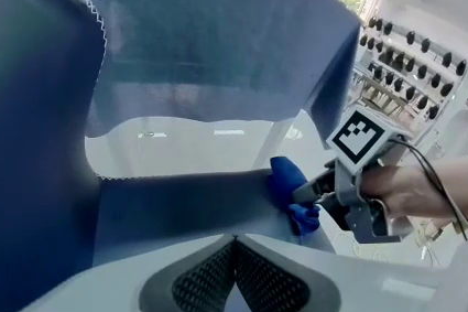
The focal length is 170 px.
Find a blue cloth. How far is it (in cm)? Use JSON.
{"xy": [285, 178], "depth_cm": 29.8}
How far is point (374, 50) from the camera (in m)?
2.412
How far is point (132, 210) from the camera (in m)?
0.223
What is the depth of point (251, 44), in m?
0.274
